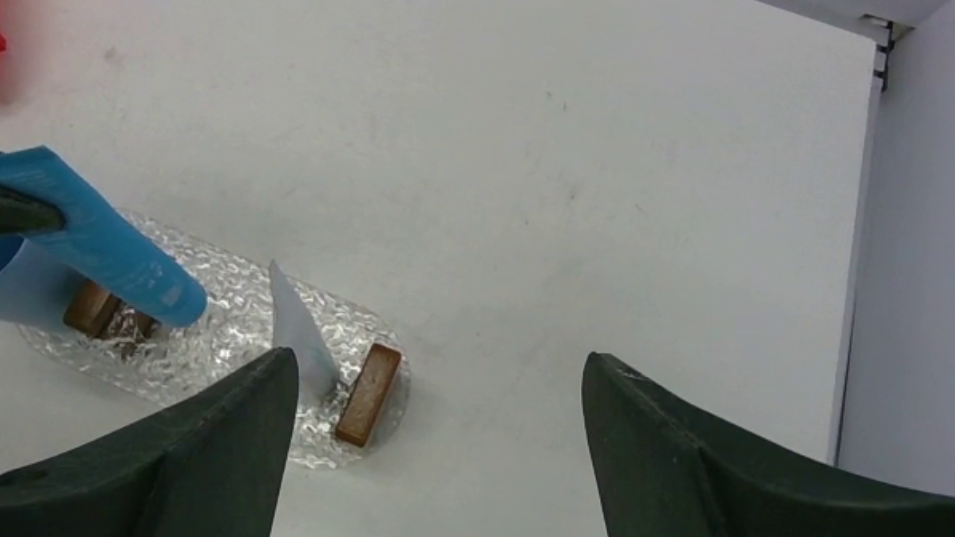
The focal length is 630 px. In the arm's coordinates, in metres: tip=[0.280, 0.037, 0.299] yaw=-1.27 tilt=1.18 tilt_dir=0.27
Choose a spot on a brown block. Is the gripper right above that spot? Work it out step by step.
Brown block: pixel (369, 392)
Spot straight below the gripper: (409, 444)
Error right in the image ~ -0.024 m
Error up in the image ~ 0.023 m
Image right, in the arm's axes = (cos(yaw), sin(yaw)) = (cos(-1.27), sin(-1.27)) = (0.296, -0.955)
Image up, in the arm's axes = (-sin(yaw), cos(yaw)) = (0.955, 0.296)
Move = error right * image right + error up * image up = -0.024 * (0.296, -0.955) + 0.023 * (0.955, 0.296) = (0.015, 0.030) m
Goal = tip + move = (0.280, 0.037) + (0.015, 0.030) = (0.295, 0.067) m
Length of the move = sqrt(0.015**2 + 0.030**2) = 0.034 m
Lined up (within 0.02 m)? 0.034 >= 0.02, so no
